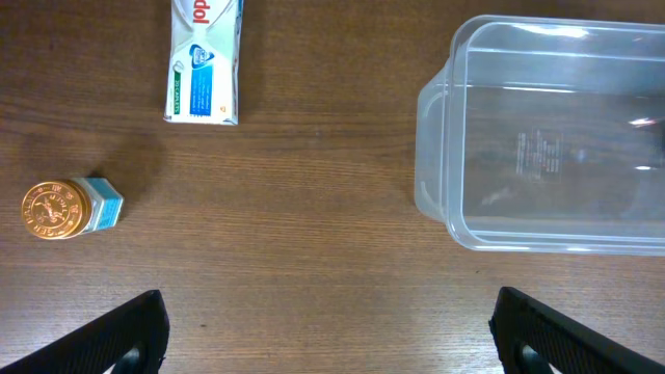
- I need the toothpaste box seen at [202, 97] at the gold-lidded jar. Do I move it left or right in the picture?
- Left.
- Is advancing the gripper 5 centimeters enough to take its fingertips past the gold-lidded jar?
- No.
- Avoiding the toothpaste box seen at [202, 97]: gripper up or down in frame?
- Down.
